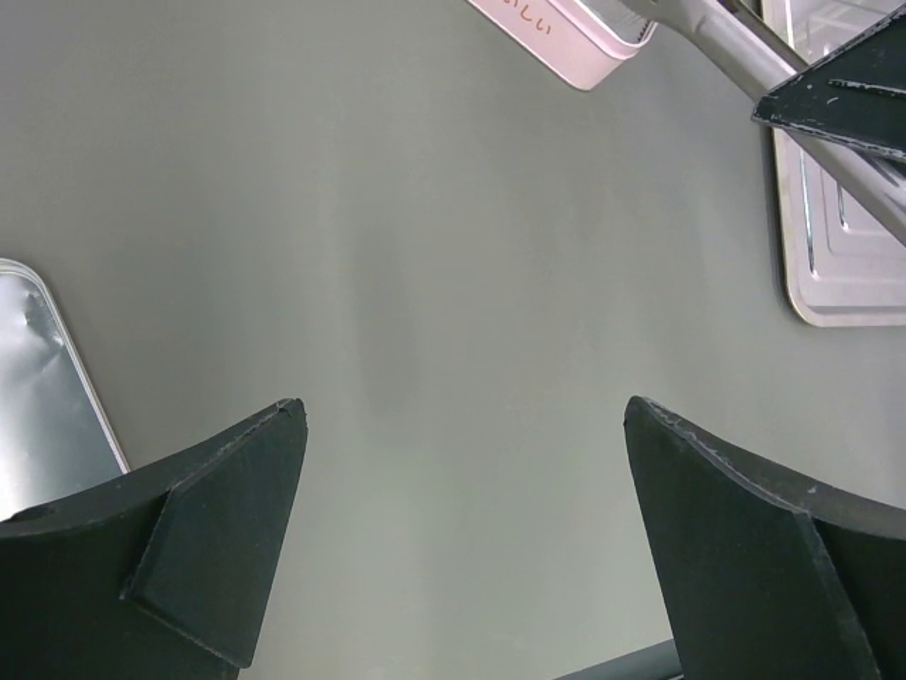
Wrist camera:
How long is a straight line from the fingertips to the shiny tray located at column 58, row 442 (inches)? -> Measured from the fingertips, the shiny tray located at column 58, row 442 is 9.3 in away.
